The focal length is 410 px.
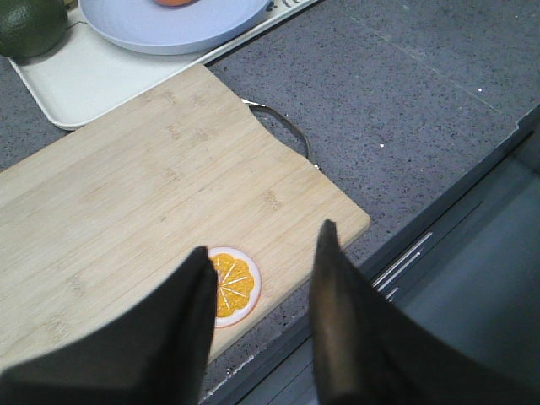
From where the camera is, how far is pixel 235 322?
0.278 meters

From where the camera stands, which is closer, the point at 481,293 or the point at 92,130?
the point at 92,130

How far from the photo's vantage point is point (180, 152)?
361 millimetres

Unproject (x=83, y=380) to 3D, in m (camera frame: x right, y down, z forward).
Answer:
(-0.027, 0.028, 0.060)

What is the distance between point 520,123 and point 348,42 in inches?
7.34

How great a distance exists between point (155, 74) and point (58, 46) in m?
0.129

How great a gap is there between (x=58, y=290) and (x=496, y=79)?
1.394 feet

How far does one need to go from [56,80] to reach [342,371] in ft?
1.475

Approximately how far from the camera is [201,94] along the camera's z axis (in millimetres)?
398

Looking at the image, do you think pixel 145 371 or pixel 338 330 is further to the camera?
pixel 338 330

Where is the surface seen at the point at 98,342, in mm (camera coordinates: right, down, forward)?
(-29, 27, 71)

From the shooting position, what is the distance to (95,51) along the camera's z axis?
0.461 meters

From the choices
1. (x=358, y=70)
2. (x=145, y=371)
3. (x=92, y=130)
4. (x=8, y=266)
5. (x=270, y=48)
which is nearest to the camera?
(x=145, y=371)

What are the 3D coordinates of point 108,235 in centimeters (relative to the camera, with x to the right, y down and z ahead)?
(-12.5, 4.0, 32.1)

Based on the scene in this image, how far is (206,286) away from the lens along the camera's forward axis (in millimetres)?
106

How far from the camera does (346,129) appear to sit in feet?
1.259

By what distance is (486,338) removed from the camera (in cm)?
106.5

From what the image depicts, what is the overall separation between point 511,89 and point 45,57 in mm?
484

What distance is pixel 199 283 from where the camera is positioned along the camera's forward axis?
101 mm

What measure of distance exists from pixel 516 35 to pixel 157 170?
15.41 inches

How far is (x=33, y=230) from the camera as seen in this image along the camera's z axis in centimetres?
32.7

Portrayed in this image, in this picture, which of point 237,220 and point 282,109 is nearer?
point 237,220

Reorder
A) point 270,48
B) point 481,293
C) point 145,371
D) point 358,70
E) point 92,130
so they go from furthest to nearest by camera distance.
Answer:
point 481,293 > point 270,48 > point 358,70 > point 92,130 > point 145,371
